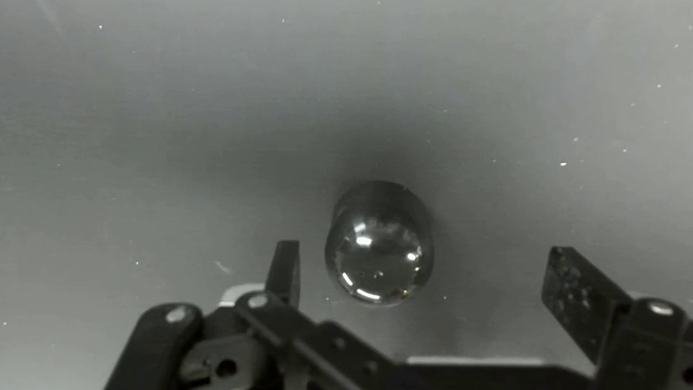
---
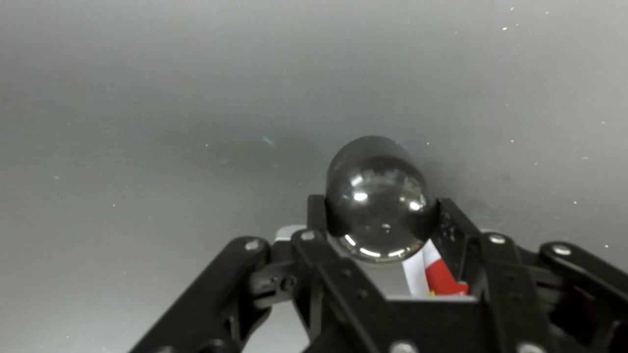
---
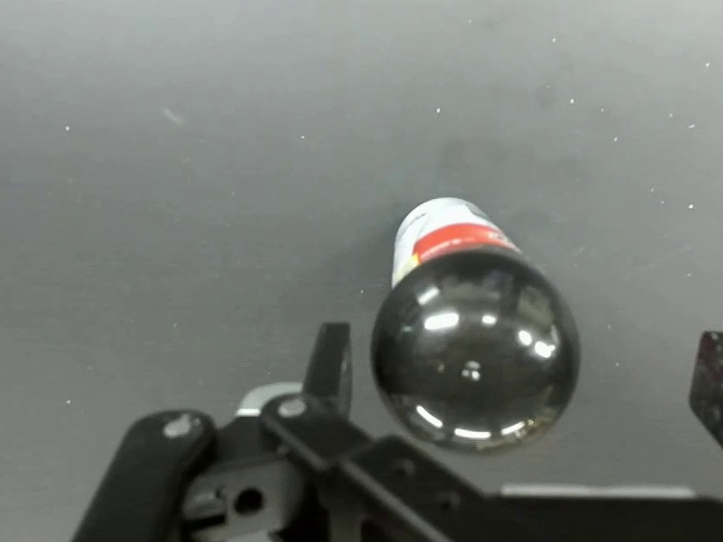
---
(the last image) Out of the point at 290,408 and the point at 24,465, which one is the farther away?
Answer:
The more distant is the point at 24,465.
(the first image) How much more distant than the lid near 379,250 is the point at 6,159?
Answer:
That's about 0.055 metres.
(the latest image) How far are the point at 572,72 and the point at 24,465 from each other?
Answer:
My estimate is 0.363 metres.
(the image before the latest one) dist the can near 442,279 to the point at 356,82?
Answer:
Somewhere around 0.154 metres.
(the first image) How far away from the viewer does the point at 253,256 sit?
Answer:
It's roughly 0.264 metres from the lens.
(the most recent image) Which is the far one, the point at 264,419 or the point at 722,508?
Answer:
The point at 264,419, by depth.
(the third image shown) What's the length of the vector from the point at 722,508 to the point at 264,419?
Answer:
Somewhere around 0.074 metres.
